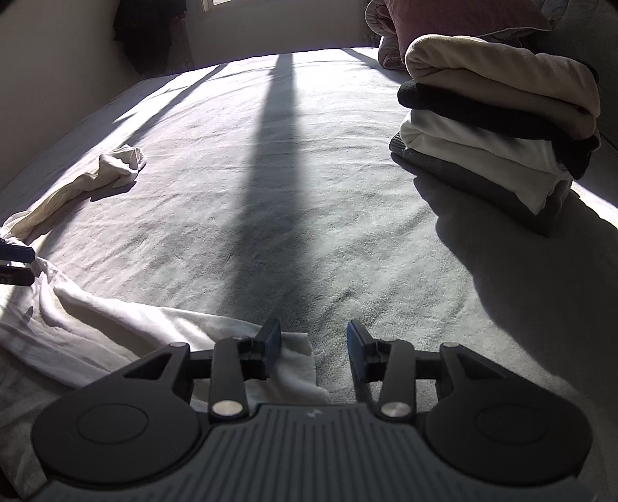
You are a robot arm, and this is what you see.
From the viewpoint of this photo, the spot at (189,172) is 34.4 cm away.
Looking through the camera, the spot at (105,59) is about 146.1 cm away.
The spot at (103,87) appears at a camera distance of 154.9 cm.
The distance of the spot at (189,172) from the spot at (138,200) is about 7.8 cm.
